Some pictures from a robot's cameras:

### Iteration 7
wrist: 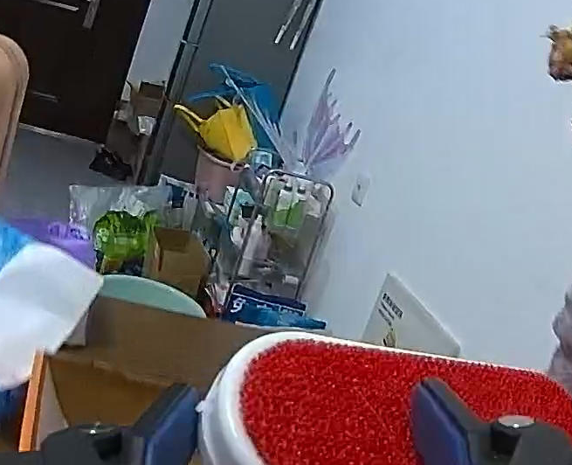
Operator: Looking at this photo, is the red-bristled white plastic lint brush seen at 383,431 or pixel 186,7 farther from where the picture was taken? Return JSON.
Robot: {"result": "pixel 186,7"}
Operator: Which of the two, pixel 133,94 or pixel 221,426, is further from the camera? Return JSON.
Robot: {"result": "pixel 133,94"}
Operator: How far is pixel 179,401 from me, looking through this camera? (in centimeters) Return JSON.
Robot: {"result_cm": 13.3}

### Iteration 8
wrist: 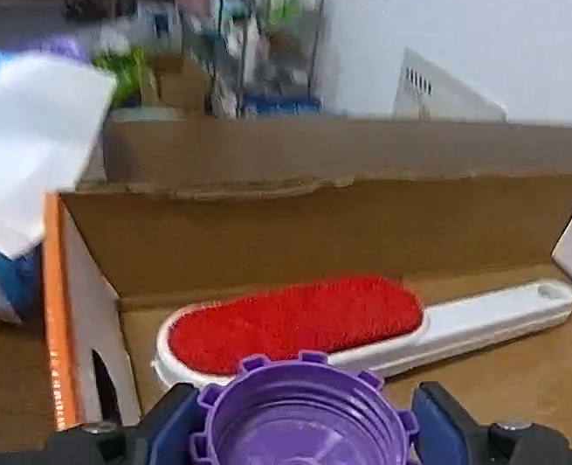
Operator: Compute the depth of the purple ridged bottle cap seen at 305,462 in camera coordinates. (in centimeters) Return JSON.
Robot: {"result_cm": 14.5}
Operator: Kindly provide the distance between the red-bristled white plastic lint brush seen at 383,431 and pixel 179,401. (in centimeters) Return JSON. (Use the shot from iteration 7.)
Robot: {"result_cm": 4.7}
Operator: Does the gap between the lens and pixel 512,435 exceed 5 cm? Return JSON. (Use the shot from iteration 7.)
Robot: {"result": true}
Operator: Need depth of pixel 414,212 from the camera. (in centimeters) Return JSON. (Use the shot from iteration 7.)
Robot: {"result_cm": 171.7}
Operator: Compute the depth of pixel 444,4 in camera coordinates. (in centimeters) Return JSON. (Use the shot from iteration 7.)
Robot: {"result_cm": 180.2}
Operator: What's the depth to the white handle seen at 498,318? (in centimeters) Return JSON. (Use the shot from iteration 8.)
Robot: {"result_cm": 32.1}
